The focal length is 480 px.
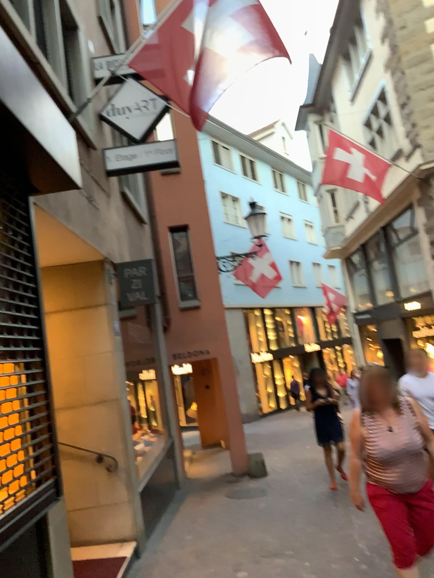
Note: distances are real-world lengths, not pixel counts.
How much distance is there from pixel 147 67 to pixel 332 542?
4.62 meters

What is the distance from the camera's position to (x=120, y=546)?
14.0 feet

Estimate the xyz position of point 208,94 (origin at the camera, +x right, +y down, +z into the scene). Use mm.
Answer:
(-63, -1483, 3820)

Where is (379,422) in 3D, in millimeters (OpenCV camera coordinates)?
(1045, 891, 3092)

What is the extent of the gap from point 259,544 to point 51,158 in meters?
3.91

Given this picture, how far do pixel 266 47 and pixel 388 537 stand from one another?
11.9 ft

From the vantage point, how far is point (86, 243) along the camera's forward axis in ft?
14.7

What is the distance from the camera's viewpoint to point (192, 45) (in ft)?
14.2

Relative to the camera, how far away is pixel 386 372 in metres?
3.15

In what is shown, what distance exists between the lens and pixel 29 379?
2.81m

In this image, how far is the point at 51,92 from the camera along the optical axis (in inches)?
118

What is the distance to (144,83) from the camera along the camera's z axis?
14.6 ft

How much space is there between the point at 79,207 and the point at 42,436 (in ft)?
7.28

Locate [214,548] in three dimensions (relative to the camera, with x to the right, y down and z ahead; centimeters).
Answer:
(-1, 255, 465)

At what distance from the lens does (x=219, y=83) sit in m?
3.76

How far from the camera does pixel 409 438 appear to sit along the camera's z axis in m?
2.97
